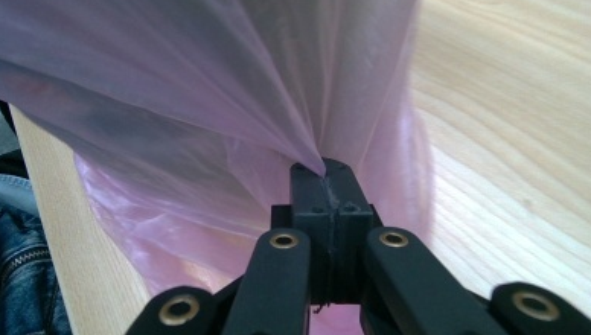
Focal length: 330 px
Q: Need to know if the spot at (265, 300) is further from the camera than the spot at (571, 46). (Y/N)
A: N.
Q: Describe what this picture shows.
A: A black gripper pinches a thin, translucent pinkish-purple plastic bag over a light wood-grain surface, with some blue denim visible at the left edge.
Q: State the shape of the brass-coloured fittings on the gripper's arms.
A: Round, ring-shaped
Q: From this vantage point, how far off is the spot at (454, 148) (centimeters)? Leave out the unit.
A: 19.2
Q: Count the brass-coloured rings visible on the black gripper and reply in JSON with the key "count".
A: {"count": 4}
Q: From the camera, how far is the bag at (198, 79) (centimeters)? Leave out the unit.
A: 10.1
